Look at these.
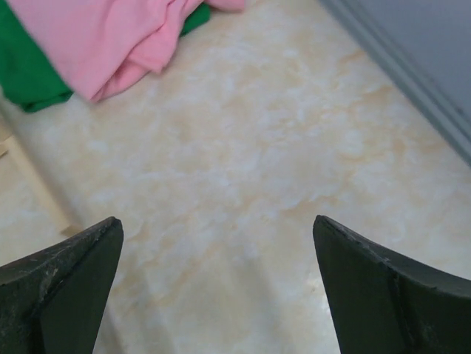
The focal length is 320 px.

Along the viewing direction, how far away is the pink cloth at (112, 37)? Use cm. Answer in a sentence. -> The range from the camera to the pink cloth at (112, 37) is 33.9 cm.
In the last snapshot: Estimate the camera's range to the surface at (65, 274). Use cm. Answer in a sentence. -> The surface at (65, 274) lies at roughly 9.2 cm from the camera.
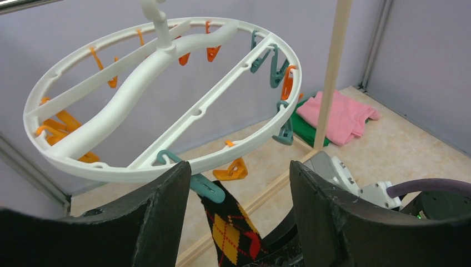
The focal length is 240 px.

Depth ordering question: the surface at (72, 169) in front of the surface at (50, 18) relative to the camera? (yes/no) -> yes
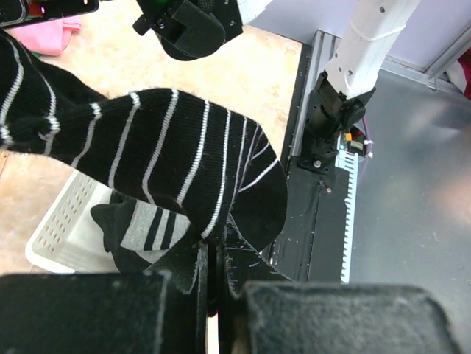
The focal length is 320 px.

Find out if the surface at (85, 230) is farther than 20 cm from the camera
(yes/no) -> yes
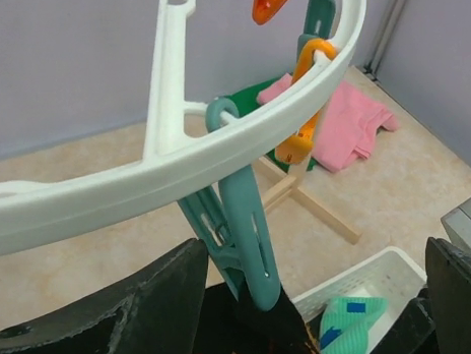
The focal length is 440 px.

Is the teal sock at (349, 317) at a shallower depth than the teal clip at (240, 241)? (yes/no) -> no
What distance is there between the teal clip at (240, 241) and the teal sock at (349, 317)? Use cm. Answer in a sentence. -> The direct distance between the teal clip at (240, 241) and the teal sock at (349, 317) works out to 41.4 cm.
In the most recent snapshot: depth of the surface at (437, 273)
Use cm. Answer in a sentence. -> From the lens, the surface at (437, 273) is about 12.1 cm away.
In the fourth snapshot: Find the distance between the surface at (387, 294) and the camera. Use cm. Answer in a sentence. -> From the lens, the surface at (387, 294) is about 58.0 cm away.
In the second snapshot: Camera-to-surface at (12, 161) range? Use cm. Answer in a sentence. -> Along the camera's viewing axis, the surface at (12, 161) is 60.0 cm out.
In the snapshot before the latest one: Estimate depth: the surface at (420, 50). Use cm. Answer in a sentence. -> The estimated depth of the surface at (420, 50) from the camera is 77.9 cm.
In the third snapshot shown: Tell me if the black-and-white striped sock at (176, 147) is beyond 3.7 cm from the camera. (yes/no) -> yes
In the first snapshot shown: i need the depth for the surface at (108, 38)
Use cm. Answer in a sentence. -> From the lens, the surface at (108, 38) is about 33.9 cm away.
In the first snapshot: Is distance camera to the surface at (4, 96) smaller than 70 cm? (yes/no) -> yes
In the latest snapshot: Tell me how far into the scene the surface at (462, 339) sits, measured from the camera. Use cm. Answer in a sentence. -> Along the camera's viewing axis, the surface at (462, 339) is 10.0 cm out.
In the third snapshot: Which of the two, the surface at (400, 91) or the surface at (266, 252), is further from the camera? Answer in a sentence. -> Of the surface at (400, 91) and the surface at (266, 252), the one farther from the camera is the surface at (400, 91).
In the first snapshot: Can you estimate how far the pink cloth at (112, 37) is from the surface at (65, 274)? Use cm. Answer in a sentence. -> The distance separating the surface at (65, 274) and the pink cloth at (112, 37) is roughly 31.5 cm.
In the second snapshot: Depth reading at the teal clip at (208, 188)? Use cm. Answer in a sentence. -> From the look of it, the teal clip at (208, 188) is 21.8 cm from the camera.
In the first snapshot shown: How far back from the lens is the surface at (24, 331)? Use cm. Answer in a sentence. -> The distance from the camera to the surface at (24, 331) comes out to 7.4 cm.
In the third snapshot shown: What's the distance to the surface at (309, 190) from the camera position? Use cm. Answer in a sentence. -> In camera coordinates, the surface at (309, 190) has a depth of 57.2 cm.
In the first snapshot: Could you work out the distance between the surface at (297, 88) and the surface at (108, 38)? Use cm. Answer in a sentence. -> The distance from the surface at (297, 88) to the surface at (108, 38) is 20.8 cm.
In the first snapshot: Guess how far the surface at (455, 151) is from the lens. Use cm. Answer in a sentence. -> The surface at (455, 151) is at a depth of 29.6 cm.
